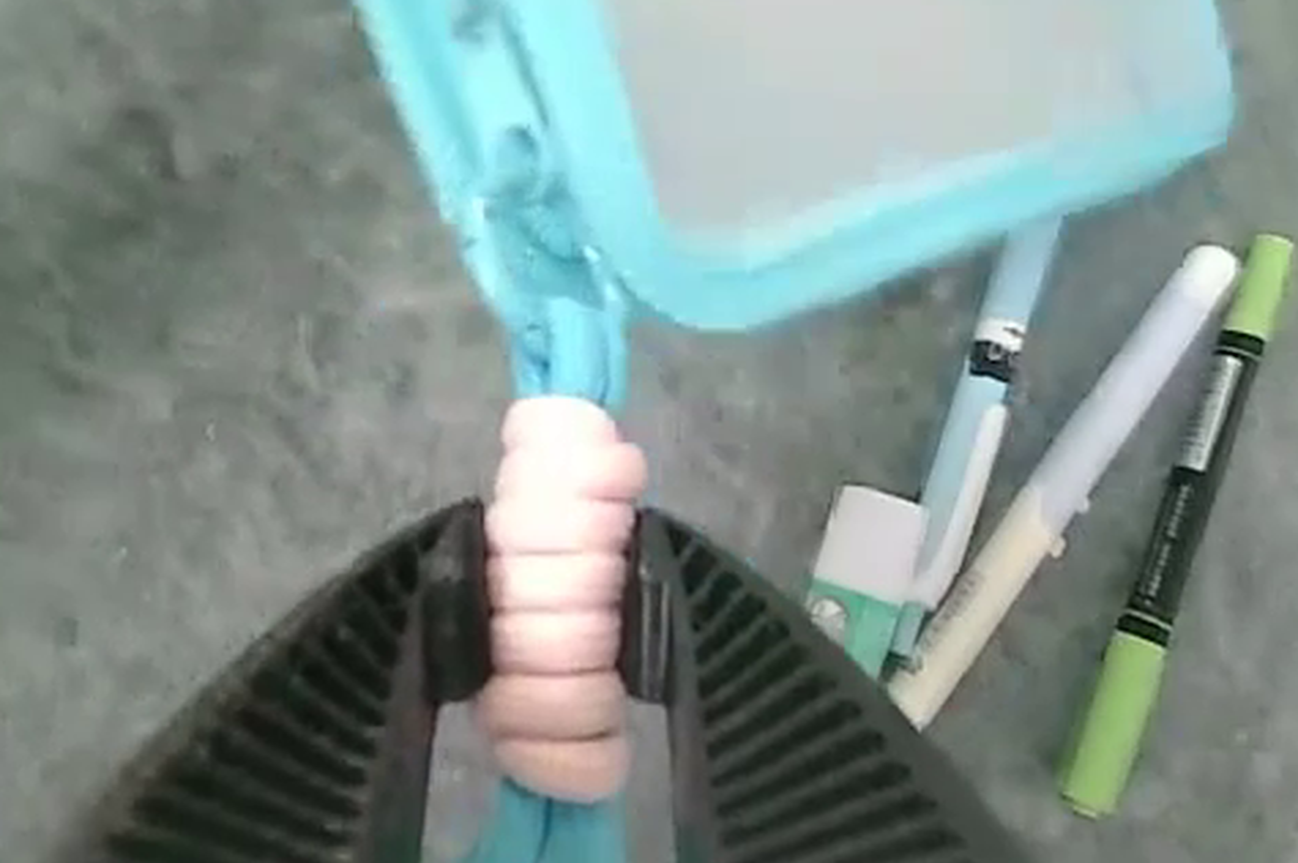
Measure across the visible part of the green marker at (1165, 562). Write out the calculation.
Actual size ≈ 13.9 cm
Edge pixels: (1082, 812), (1274, 236)
Apparent size = √((1274 − 1082)² + (812 − 236)²) = 607 px
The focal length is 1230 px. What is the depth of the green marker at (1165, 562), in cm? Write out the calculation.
Depth = focal length × actual size ÷ apparent size = 1230 × 13.9 ÷ 607 = 28.2 cm
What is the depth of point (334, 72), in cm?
26.4
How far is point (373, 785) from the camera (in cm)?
9.3
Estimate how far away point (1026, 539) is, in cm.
27.3
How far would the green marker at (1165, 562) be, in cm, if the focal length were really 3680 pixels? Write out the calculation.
Depth = focal length × actual size ÷ apparent size = 3680 × 13.9 ÷ 607 = 84.3 cm
